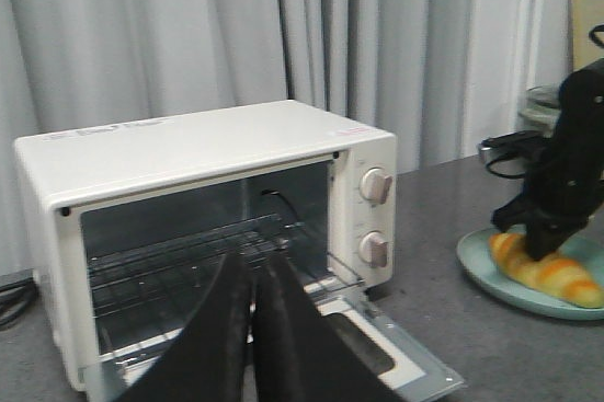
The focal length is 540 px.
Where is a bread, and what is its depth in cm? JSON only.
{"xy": [558, 276], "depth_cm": 61.5}
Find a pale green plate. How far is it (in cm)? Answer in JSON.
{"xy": [474, 249], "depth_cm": 69.2}
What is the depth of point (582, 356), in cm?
53.1
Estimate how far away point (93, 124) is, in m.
0.71
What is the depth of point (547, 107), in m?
1.06
